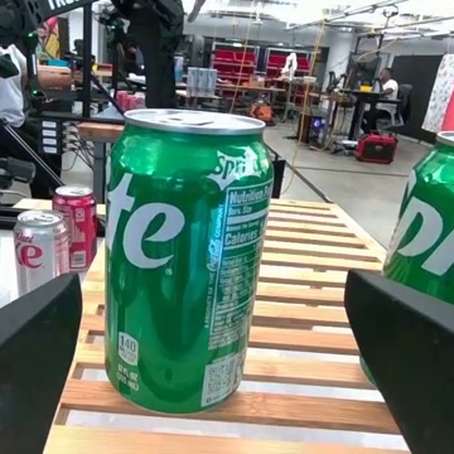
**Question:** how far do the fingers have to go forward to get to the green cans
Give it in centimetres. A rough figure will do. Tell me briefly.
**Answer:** Still 4 cm.

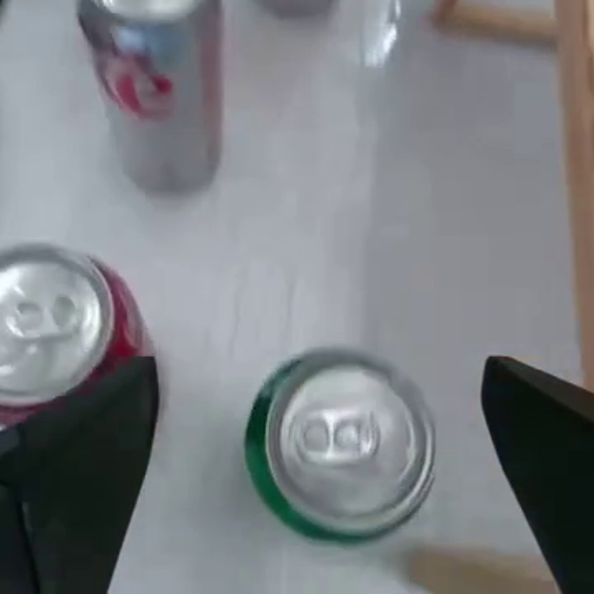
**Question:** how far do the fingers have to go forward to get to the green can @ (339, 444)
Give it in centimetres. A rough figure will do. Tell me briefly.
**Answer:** Still 5 cm.

